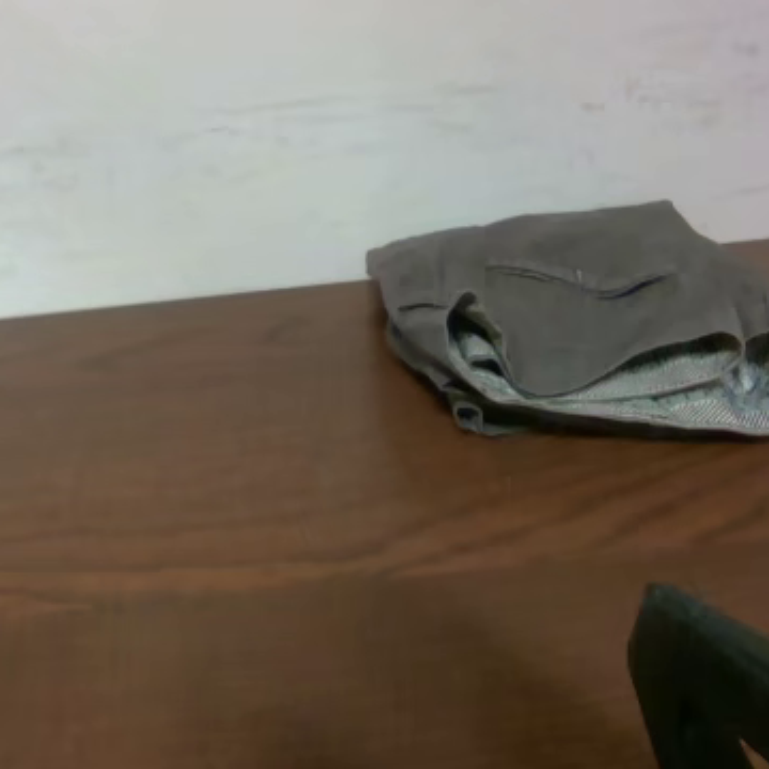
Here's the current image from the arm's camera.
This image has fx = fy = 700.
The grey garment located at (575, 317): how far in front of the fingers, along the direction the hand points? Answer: About 33.9 cm, forward only.
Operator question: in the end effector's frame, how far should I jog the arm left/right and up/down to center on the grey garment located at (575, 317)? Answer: You'd move 17.6 cm to the right and 7.2 cm down.
